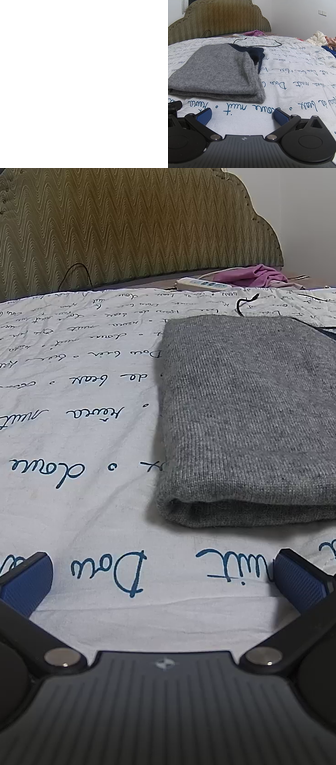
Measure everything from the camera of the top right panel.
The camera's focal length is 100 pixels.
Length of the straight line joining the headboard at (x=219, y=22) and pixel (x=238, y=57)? 121.2 cm
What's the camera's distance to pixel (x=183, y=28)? 75.3 cm
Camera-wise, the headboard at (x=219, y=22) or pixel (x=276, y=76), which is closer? pixel (x=276, y=76)
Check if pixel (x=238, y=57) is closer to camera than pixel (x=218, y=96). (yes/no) no
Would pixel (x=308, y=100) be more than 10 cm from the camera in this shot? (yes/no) yes
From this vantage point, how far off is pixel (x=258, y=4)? 140.0 cm
